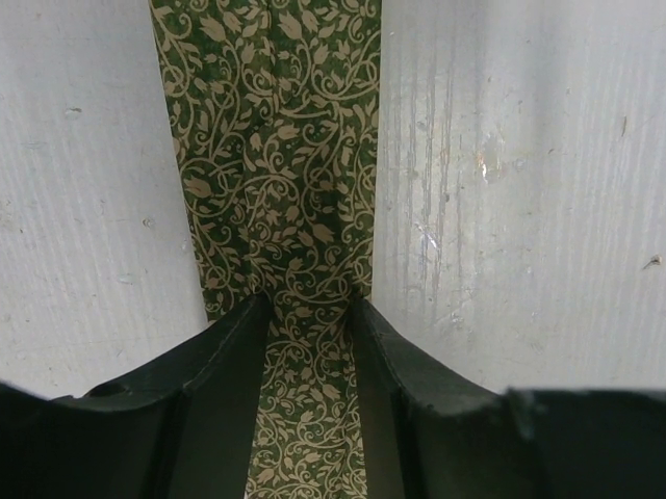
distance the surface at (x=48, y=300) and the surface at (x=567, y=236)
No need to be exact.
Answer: 0.18 m
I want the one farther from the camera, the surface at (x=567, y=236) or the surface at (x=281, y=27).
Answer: the surface at (x=567, y=236)
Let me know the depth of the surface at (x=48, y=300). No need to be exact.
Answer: 0.15 m
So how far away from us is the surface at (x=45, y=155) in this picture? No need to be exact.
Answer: 0.13 m
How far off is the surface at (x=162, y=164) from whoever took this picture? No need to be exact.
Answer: 0.14 m
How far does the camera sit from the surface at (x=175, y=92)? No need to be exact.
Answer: 0.12 m
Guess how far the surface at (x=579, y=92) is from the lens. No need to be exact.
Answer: 0.14 m
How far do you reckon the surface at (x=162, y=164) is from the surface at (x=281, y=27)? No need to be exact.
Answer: 0.05 m
